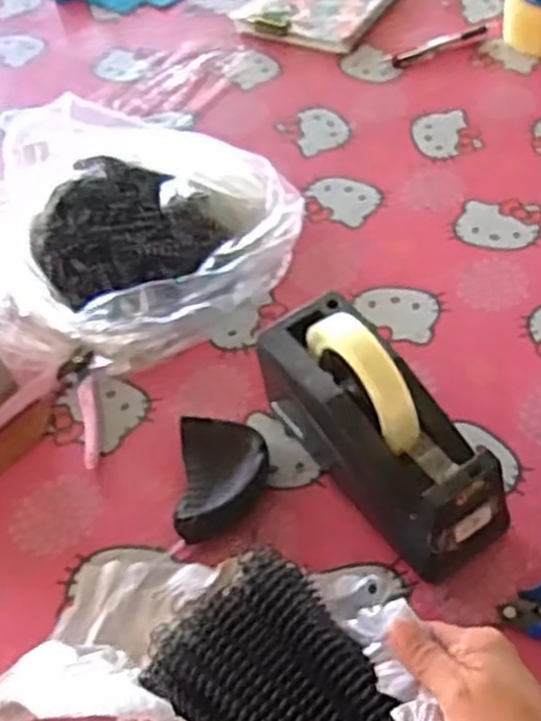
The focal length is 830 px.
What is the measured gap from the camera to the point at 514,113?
88.8cm

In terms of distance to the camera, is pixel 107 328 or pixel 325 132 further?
pixel 325 132

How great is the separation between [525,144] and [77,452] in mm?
540

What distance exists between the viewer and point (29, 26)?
1.13m

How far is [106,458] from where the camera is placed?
0.66 meters

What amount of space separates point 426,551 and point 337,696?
137mm

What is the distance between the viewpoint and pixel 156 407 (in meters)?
0.69

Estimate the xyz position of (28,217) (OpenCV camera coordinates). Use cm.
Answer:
(-21.9, -12.8, 82.2)

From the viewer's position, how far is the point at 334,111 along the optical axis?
0.93 meters

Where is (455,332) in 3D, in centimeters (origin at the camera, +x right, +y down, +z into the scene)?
(16.0, -2.3, 70.1)

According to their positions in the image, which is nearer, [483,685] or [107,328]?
[483,685]

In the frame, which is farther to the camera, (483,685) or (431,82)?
(431,82)

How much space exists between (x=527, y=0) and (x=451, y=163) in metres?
0.25

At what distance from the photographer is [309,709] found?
1.362 feet

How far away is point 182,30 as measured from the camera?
1084 millimetres

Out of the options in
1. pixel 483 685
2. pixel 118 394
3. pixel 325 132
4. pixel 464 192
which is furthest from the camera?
pixel 325 132

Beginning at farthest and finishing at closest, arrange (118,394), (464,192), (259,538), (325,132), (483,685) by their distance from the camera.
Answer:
(325,132) > (464,192) > (118,394) > (259,538) > (483,685)

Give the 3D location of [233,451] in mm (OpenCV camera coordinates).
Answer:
(-26, 70, 631)

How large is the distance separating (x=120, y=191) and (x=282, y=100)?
250 millimetres

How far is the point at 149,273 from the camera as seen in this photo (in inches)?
29.18

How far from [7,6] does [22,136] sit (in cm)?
40.3

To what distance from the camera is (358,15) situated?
3.356 feet

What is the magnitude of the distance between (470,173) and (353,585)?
0.47 meters
